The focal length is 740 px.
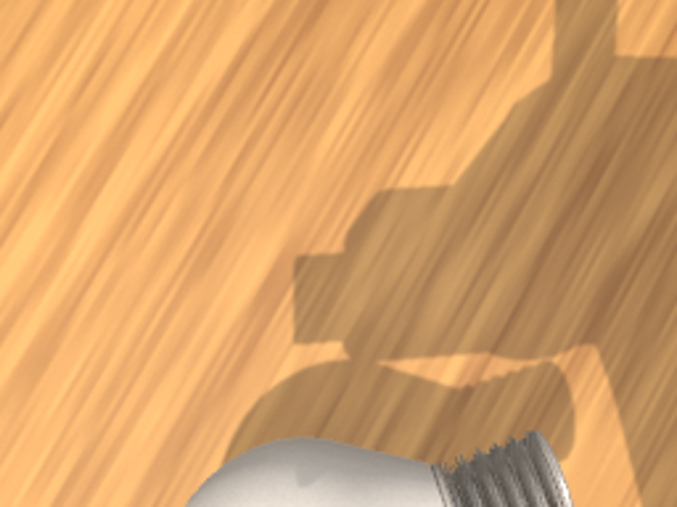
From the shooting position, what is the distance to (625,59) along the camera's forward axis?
0.193 metres

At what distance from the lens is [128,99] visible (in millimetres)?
196

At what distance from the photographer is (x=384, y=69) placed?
195 mm

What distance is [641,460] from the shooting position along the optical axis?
185 millimetres

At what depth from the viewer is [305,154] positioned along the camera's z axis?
19.4 centimetres
